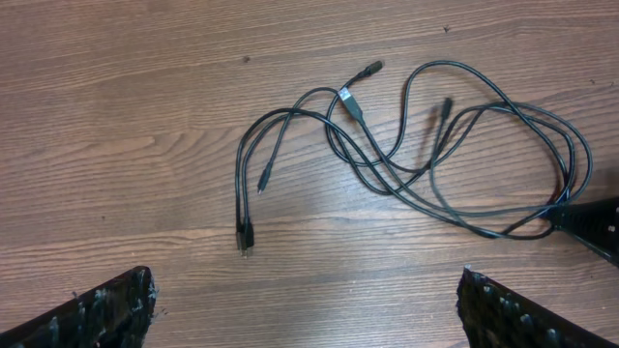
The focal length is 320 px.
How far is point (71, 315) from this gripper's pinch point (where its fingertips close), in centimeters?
5.8

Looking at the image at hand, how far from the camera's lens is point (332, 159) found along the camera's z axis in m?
0.393

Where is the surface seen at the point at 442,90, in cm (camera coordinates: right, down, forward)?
(16.8, -10.7, 39.8)

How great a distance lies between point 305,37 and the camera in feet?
1.359

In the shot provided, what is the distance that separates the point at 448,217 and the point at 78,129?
487 mm

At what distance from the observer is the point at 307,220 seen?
38.5cm

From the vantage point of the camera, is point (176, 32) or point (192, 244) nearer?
point (192, 244)

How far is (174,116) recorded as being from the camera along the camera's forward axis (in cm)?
40.8

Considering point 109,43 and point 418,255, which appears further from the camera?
point 109,43

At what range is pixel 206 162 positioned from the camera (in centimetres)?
39.9

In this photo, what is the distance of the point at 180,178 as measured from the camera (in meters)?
0.398

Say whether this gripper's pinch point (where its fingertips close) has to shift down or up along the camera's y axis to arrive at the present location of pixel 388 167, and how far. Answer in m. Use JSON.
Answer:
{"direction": "up", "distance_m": 0.042}

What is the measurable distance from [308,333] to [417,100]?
31.6 cm

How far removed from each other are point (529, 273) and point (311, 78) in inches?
13.95

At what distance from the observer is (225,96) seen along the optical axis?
40.9 centimetres

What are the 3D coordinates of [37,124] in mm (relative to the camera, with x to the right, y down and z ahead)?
(-365, -67, 415)

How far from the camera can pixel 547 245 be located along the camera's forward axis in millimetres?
371

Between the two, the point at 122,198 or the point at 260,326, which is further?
the point at 122,198

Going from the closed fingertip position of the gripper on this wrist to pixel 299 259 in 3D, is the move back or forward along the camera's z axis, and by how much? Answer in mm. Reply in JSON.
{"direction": "forward", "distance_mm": 285}

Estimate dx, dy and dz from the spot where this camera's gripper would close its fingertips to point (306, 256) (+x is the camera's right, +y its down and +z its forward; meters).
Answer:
(-0.004, 0.066, 0.285)

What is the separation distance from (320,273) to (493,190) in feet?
0.765

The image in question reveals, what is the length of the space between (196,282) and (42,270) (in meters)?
0.200

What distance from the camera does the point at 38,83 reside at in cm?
42.2

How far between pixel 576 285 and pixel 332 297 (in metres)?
0.287

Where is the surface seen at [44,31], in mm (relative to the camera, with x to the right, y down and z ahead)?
(-369, -198, 431)
